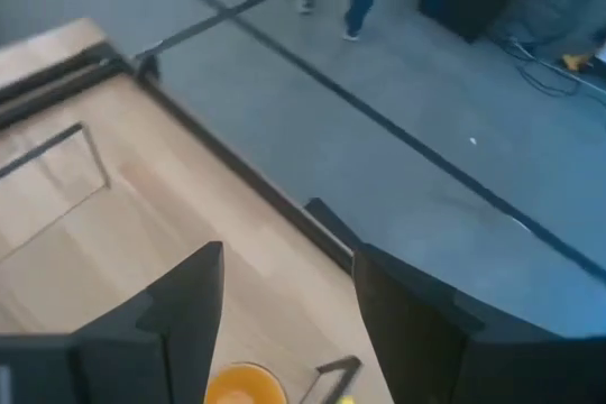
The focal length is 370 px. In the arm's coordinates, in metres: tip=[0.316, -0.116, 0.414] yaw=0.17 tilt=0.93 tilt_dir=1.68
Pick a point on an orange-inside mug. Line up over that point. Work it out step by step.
Orange-inside mug: at (245, 385)
Where the gripper would land: (249, 387)
Offset right in the picture ≈ -0.003 m
Offset up in the picture ≈ 0.004 m
Picture right, in the arm's axes = (cos(yaw), sin(yaw)) = (cos(0.17), sin(0.17)) = (0.986, 0.169)
Picture up, in the arm's axes = (-sin(yaw), cos(yaw)) = (-0.169, 0.986)
Move = offset right * picture right + offset up * picture up = -0.003 * (0.986, 0.169) + 0.004 * (-0.169, 0.986) = (-0.004, 0.003) m
New position = tip + move = (0.316, -0.116) + (-0.004, 0.003) = (0.312, -0.113) m
Distance to move = sqrt((-0.004)^2 + 0.003^2) = 0.005 m
Lined up to begin with (within 0.02 m)? 0.005 < 0.02, so yes
